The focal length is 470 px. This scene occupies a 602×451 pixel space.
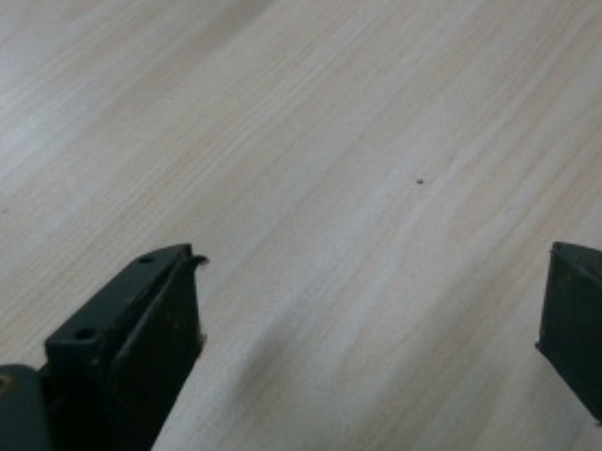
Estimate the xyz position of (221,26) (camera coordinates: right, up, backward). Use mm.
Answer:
(-30, 76, -182)

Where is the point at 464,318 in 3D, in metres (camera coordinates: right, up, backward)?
(0.043, -0.024, -0.119)

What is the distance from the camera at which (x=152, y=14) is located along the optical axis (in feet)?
0.628

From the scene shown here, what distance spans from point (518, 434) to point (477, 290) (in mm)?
36

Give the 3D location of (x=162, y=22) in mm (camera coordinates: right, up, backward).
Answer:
(-54, 79, -189)

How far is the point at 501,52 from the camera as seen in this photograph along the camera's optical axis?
0.155m

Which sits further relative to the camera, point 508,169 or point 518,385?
point 508,169

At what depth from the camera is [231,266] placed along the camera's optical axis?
0.136m

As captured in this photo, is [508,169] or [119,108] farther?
[119,108]

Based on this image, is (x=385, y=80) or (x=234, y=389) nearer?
(x=234, y=389)

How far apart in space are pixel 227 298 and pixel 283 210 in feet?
0.101

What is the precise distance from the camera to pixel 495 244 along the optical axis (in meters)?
0.126

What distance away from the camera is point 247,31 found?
0.179m

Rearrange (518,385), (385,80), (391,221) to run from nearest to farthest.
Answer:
(518,385) < (391,221) < (385,80)

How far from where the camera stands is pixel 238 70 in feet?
0.561

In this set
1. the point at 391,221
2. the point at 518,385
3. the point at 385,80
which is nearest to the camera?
the point at 518,385

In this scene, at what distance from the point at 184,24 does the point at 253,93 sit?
4.8cm

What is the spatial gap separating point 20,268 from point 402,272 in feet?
0.376

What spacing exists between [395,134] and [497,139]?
0.102 ft

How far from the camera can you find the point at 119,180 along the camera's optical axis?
15.7cm

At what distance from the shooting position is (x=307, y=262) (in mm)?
133

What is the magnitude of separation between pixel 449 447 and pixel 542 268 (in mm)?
53

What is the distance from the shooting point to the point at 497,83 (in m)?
0.150
